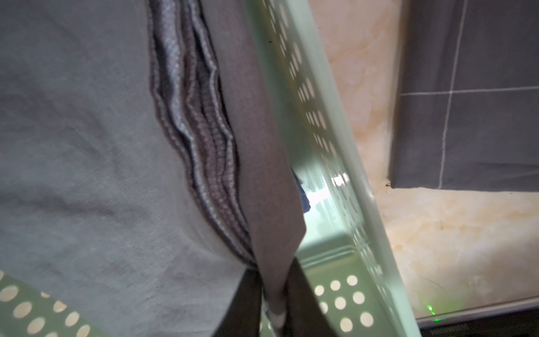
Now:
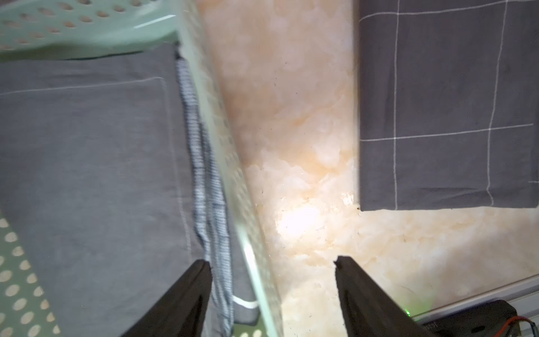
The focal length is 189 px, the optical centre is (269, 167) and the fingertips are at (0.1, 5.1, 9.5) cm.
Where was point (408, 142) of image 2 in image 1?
[469, 99]
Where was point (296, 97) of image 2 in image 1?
[320, 33]
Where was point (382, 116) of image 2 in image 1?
[438, 59]
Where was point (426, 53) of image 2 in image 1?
out of view
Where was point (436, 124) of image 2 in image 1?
[517, 72]
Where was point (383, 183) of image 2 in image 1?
[427, 153]
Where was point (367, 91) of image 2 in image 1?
[419, 24]
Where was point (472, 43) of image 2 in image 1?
out of view
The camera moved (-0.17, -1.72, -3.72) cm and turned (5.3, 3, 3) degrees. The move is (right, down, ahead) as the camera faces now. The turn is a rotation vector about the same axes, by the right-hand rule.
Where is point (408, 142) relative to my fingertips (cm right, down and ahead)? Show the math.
In image 1: (469, 99)
Lens distortion: small
Corrected for the turn = (469, 99) rotated by (-5.3, -3, -3) degrees = (441, 112)
Parallax in x = 441 − 408 = 33 px
Pixels from centre = 441 − 269 = 172 px
Depth = (focal length × move right − pixels from centre × move ahead) ÷ parallax = (189 × (-0.17) − 172 × (-3.72)) ÷ 33 = (-32.13 − (-639.84)) ÷ 33 = 607.71 ÷ 33 = 18.4 cm
Right of the camera ≈ 13.6 cm
Down from the camera ≈ -2.2 cm
Offset = (right, down, depth) − fingertips = (13.6, -2.2, 18.4) − (0.1, 5.1, 9.5) = (13.5, -7.3, 8.9) cm
Between the fingers? no
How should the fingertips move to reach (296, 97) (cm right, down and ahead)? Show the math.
In image 1: (320, 33)
Lens distortion: small
Corrected for the turn = (320, 33) rotated by (-5.3, -3, -3) degrees = (301, 57)
Parallax in y = 57 − 97 = -40 px
Pixels from centre = 57 − 167 = -110 px
Depth = (focal length × move down − pixels from centre × move ahead) ÷ parallax = (189 × (-1.72) − (-110) × (-3.72)) ÷ (-40) = (-325.08 − 409.2) ÷ (-40) = -734.28 ÷ (-40) = 18.4 cm
Right of the camera ≈ 2.7 cm
Down from the camera ≈ -6.3 cm
Offset = (right, down, depth) − fingertips = (2.7, -6.3, 18.4) − (0.1, 5.1, 9.5) = (2.6, -11.4, 8.9) cm
Between the fingers? no
